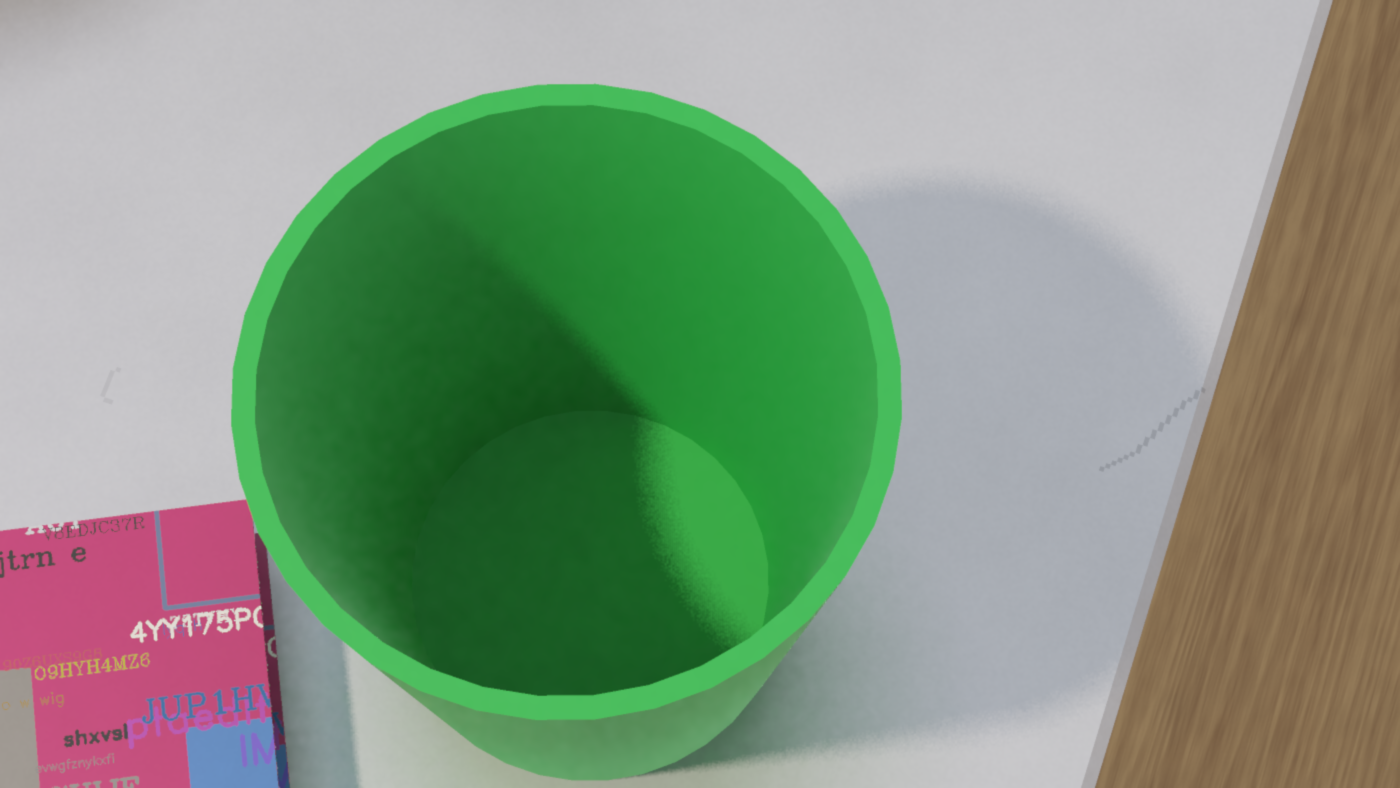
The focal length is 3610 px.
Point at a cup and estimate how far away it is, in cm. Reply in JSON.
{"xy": [568, 418], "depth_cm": 54.2}
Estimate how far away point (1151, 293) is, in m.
0.553
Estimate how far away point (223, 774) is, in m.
0.511
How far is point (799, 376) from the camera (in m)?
0.492
